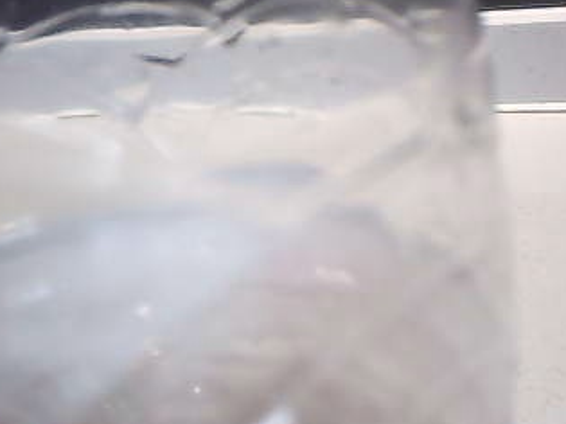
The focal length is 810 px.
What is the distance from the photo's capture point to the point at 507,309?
0.292 metres

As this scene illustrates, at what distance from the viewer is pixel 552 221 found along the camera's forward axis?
35.0 cm

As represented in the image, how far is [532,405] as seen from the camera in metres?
0.246

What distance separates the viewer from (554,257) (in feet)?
1.061

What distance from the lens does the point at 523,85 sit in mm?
466

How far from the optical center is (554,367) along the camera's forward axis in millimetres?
261
